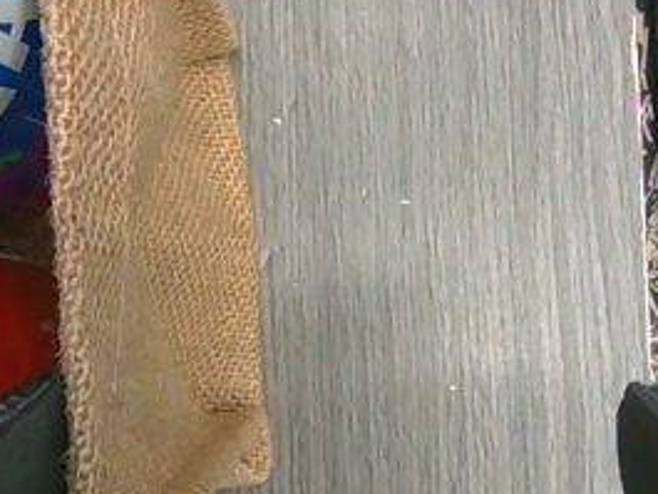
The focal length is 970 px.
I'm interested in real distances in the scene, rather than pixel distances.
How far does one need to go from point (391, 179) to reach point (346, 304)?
1.51 inches

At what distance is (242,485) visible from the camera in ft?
0.901

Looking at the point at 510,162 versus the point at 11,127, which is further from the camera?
the point at 510,162

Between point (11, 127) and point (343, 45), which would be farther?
point (343, 45)

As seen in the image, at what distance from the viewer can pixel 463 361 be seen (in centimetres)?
27.8

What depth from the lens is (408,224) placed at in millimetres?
283

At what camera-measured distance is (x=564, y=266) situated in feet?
0.920

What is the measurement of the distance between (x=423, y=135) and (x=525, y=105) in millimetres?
31

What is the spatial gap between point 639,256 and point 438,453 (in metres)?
0.082

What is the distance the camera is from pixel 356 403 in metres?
0.278

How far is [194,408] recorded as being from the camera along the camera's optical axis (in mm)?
233

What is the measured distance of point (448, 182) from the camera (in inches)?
11.19

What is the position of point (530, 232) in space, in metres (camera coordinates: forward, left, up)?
(0.282, -0.059, 0.004)

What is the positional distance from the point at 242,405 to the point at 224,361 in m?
0.014

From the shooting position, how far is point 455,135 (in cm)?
28.5

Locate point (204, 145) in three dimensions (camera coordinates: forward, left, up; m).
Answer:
(0.269, 0.034, 0.028)

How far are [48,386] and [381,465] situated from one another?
0.507 ft

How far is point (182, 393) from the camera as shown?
0.224 meters

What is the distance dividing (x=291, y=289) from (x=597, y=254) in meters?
0.089

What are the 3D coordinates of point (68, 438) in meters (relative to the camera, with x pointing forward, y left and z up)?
(0.140, 0.037, -0.027)
